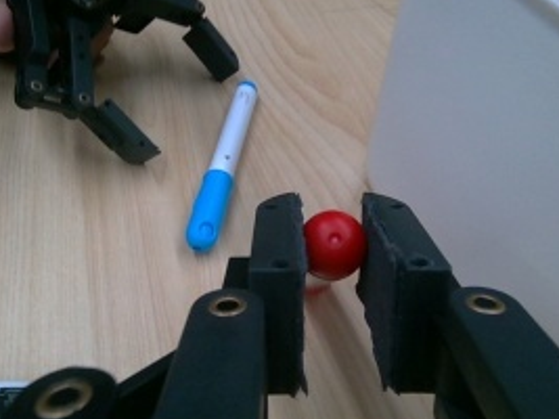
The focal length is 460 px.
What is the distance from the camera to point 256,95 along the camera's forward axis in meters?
0.300

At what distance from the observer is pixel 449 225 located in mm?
186

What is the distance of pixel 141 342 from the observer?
20.1cm

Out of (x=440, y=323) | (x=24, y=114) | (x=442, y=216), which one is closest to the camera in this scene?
(x=440, y=323)

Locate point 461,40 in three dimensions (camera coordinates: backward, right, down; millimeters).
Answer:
(-147, 60, -56)

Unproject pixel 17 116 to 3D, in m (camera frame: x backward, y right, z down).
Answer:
(-0.287, -0.164, -0.059)

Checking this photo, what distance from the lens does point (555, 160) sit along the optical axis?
122 millimetres

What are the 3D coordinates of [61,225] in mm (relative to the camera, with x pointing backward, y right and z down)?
(-238, -112, 8)

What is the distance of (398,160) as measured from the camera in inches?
8.52

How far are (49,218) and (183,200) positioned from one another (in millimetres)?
69

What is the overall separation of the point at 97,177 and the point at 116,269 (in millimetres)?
64

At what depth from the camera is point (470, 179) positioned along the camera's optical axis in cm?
16.4

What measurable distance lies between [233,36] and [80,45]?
0.503 ft

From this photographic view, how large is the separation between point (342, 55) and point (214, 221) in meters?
0.197

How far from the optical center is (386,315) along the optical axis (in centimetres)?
8.0

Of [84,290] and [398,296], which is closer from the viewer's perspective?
[398,296]

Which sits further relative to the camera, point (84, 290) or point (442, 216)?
point (84, 290)

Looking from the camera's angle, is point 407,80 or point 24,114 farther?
point 24,114

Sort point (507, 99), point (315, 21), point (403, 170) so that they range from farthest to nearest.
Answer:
point (315, 21), point (403, 170), point (507, 99)

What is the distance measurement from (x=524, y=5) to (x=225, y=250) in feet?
0.550

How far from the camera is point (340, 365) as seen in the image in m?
0.200

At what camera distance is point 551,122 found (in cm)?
12.0

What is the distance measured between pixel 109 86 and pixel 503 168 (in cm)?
26.2
